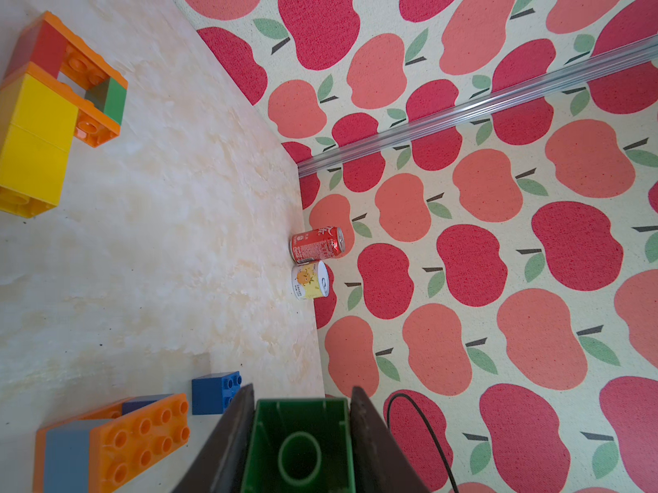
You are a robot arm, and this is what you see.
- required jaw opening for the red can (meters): 0.062
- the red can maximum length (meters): 0.122
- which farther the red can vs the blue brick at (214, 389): red can
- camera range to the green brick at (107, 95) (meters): 0.232
